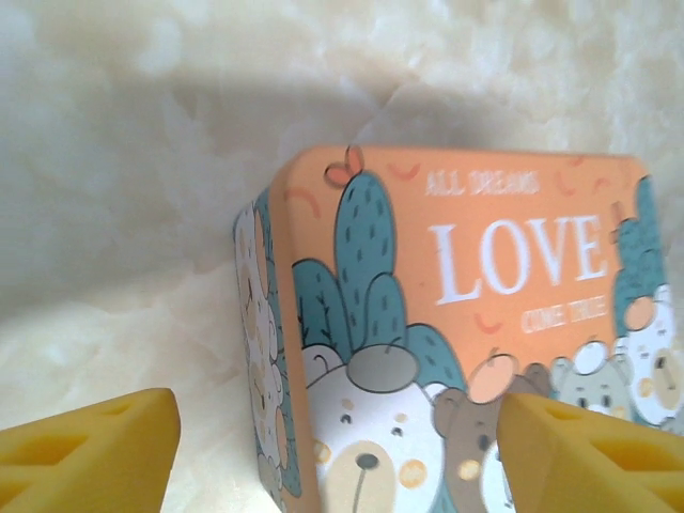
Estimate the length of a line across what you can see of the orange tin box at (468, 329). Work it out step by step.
True size ~ 18.3 cm
Opposite edges: (245, 329), (673, 329)
Size in the image = 673 - 245 = 428 px
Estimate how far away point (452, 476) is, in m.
0.125
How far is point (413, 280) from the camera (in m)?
0.125
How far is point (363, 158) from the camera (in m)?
0.121
